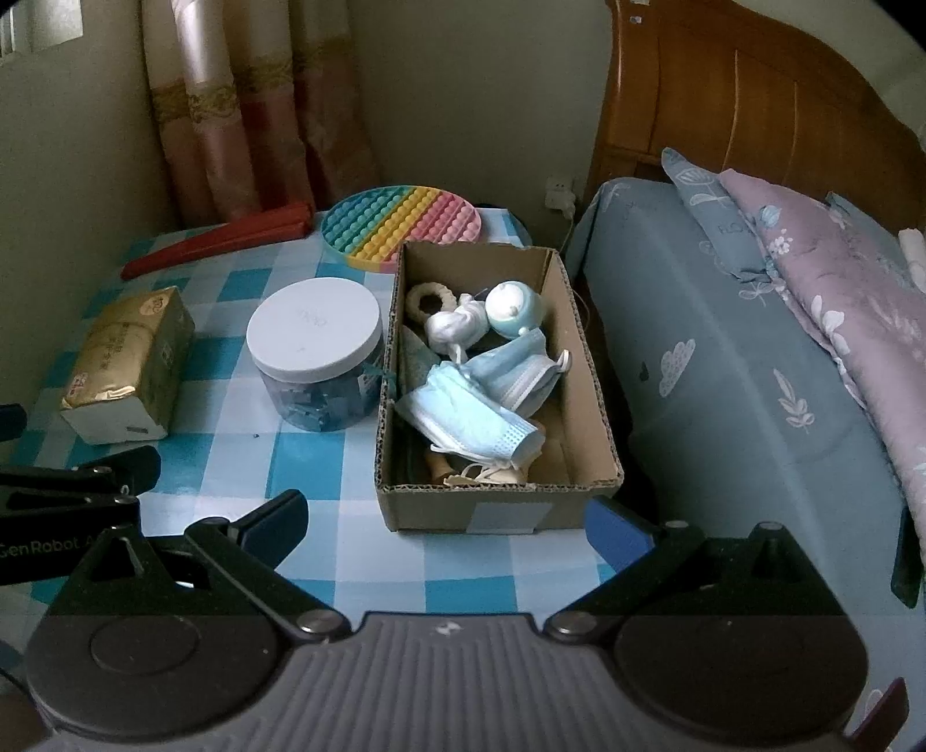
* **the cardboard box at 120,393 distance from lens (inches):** 9.8
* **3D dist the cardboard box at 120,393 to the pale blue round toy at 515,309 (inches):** 11.9
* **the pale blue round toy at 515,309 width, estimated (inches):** 1.7
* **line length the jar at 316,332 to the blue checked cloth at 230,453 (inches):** 4.5
